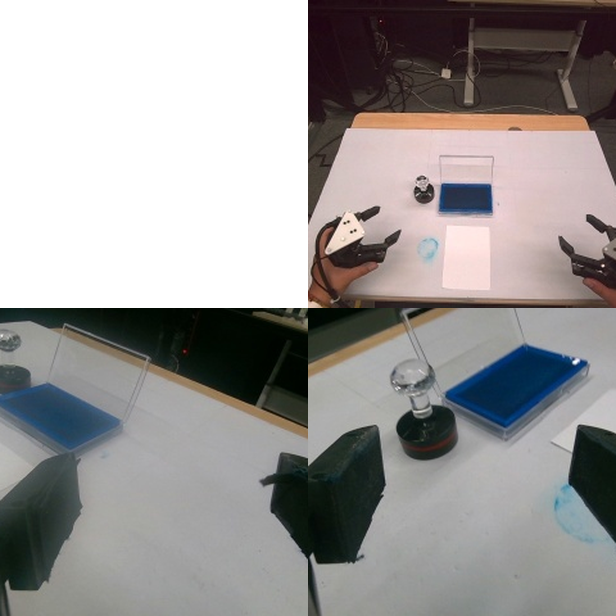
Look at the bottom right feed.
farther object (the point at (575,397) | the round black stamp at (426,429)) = The point at (575,397)
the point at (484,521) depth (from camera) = 0.19 m
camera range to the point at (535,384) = 0.28 m
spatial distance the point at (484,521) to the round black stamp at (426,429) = 0.09 m
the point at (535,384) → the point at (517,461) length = 0.10 m
